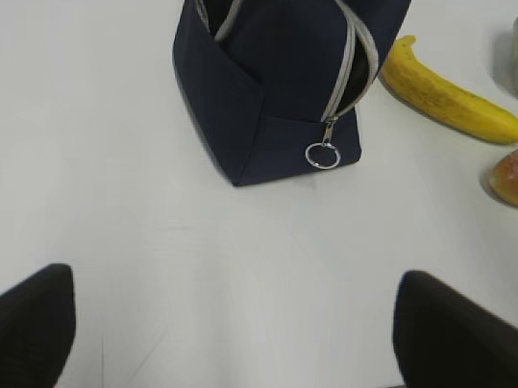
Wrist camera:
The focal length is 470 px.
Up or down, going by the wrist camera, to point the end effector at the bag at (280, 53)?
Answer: Up
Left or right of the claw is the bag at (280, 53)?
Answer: Right
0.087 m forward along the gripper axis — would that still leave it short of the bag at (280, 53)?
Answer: Yes
